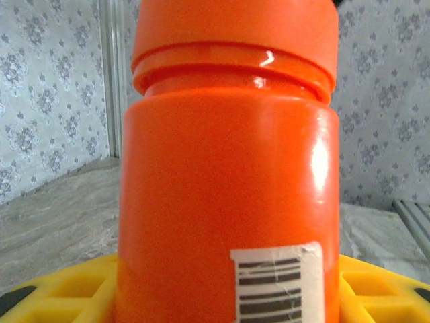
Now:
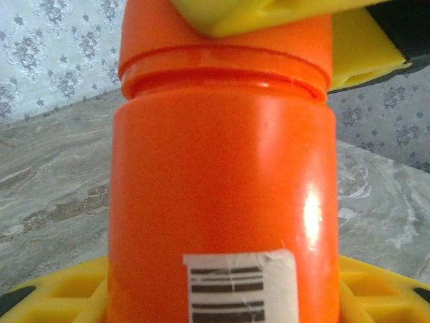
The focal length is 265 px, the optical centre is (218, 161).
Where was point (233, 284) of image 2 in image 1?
moved
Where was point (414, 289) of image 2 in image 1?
on the gripper
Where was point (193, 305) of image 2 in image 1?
moved
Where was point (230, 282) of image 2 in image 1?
moved
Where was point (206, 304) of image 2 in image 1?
moved
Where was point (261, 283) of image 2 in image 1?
moved
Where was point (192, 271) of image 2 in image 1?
moved
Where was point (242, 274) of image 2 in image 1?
moved
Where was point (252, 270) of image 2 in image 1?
moved
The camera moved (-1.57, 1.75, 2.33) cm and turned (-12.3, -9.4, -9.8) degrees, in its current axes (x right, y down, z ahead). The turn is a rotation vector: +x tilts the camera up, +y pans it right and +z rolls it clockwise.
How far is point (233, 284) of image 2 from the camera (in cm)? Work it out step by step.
Match in image 1: it moved, so can't triangulate
Estimated depth ~ 4.7 cm
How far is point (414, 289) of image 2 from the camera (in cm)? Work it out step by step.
Match in image 1: it moves with the camera, so can't triangulate
Estimated depth ~ 6.1 cm
